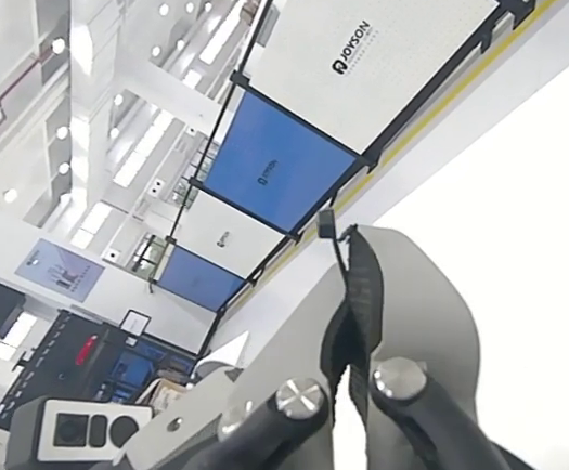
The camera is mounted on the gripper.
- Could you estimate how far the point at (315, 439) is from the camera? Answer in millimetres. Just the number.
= 83
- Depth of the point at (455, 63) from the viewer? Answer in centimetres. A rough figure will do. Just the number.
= 220
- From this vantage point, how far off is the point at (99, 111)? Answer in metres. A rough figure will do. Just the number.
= 5.79
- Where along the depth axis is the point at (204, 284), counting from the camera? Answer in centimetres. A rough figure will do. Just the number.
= 435
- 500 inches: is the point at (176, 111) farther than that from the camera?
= No.
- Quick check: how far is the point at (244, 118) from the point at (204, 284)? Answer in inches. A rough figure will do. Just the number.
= 74
